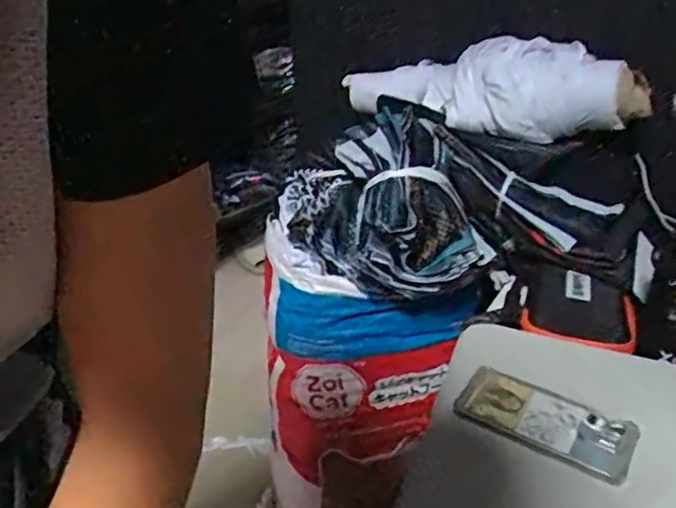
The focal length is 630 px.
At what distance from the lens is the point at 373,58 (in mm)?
1121

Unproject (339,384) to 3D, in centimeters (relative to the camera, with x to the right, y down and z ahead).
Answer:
(0.3, 22.4, 108.5)

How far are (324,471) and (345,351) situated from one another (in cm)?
27.1

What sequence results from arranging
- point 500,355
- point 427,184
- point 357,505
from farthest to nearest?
point 357,505, point 427,184, point 500,355

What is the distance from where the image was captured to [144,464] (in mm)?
299

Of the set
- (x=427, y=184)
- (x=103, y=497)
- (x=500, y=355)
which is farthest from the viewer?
(x=427, y=184)

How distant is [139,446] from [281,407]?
0.843 metres

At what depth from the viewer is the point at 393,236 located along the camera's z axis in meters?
0.848

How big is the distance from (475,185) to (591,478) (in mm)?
486

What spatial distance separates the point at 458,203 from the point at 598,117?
0.693 ft

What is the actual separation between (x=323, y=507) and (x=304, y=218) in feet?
1.978

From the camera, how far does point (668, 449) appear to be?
0.880 meters

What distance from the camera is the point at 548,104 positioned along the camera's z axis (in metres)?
0.918

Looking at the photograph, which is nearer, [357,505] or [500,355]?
[500,355]

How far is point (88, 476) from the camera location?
11.60 inches

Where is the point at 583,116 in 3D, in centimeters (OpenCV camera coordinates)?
(32.7, -18.3, 84.3)

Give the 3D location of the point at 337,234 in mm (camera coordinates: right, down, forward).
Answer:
(-1, -29, 932)

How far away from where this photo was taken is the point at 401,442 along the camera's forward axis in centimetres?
118.2

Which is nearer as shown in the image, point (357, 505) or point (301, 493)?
point (357, 505)

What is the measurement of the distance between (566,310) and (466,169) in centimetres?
25.3

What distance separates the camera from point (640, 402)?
2.730 ft

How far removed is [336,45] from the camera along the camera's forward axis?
1.170 meters

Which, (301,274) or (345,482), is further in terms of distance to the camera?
(345,482)
